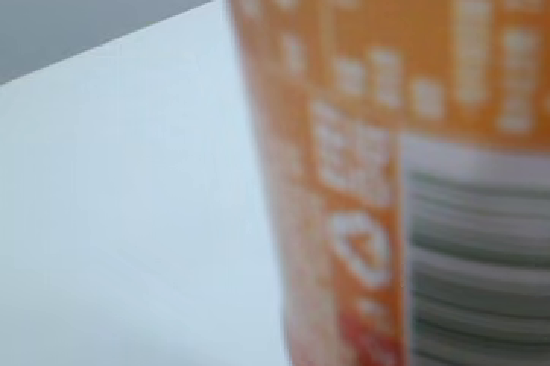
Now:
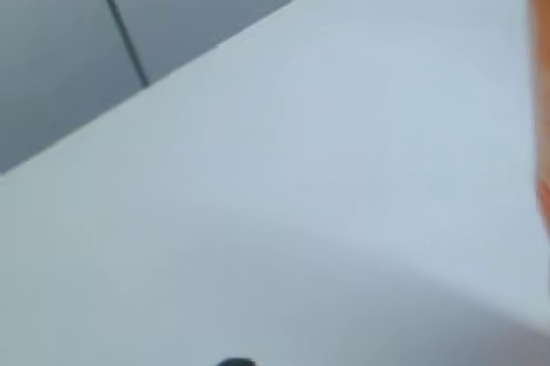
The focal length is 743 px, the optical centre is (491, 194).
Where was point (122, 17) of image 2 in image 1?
out of view
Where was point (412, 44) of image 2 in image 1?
hidden
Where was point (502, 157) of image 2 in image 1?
hidden
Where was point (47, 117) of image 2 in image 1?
out of view
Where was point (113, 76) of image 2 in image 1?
out of view
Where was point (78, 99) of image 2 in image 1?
out of view
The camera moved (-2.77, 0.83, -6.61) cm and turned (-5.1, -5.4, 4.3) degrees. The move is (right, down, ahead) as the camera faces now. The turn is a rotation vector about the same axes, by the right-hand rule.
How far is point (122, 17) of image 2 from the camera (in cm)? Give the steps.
In image 1: out of view, so can't triangulate
Estimated depth ≈ 49.8 cm
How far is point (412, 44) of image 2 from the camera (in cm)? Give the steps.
In image 1: hidden, so can't triangulate
Estimated depth ≈ 46.0 cm
